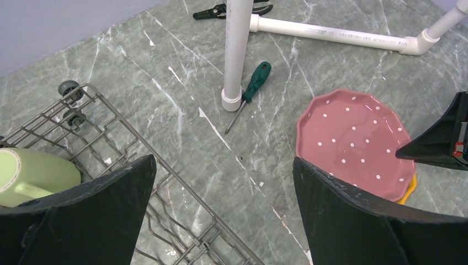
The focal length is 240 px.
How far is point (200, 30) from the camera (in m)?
0.505
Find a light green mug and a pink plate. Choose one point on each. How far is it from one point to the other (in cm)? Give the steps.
Light green mug: pixel (38, 174), depth ≈ 29.7 cm
Pink plate: pixel (351, 132), depth ≈ 39.1 cm
Offset across the image ≈ 44.5 cm
Depth offset = 39.1 - 29.7 = 9.4 cm
Straight-line distance = √(offset across the image² + depth offset²) = √(44.5² + 9.4²) = 45.5 cm
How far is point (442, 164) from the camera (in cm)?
34.0
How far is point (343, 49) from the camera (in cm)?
49.4
